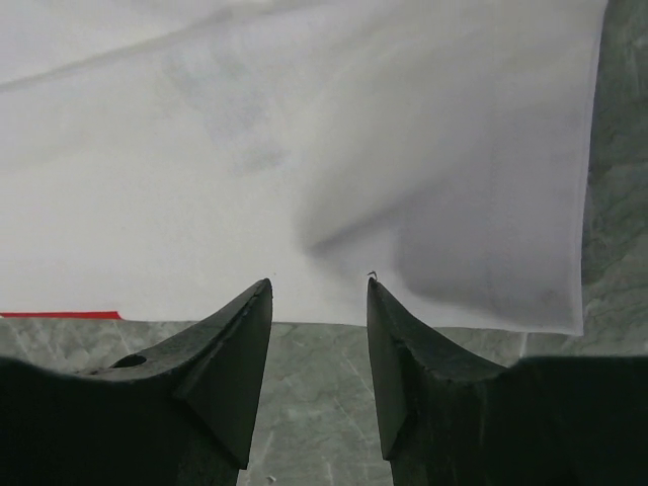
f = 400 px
Q: Should the hand be moved left or right to match up with the white fabric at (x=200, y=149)? Use a full sentence.
A: To reach the white fabric, the hand has to go left.
Q: whats the distance to the red strip from the gripper fingers
[centimetres] Use a full sentence.
A: The distance separating the red strip from the fingertips is 16.7 centimeters.
Q: If I'm looking through this camera, how far away is the white fabric in centimetres? Use a full sentence.
A: The depth of the white fabric is 16.8 centimeters.
